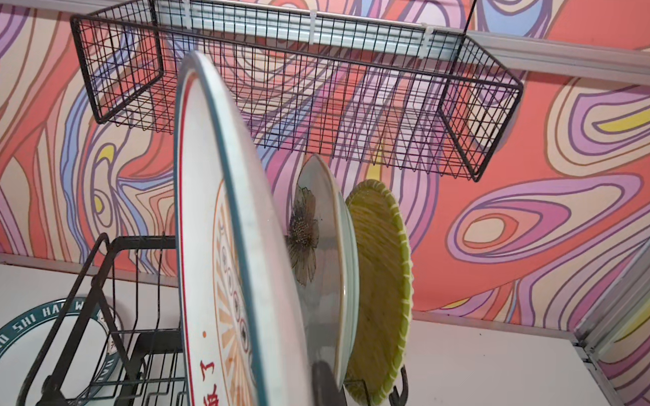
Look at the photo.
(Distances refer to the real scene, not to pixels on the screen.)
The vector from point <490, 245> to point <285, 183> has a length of 0.367 meters.
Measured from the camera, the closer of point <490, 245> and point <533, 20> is point <533, 20>.
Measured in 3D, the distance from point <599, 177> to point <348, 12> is 0.435 meters.
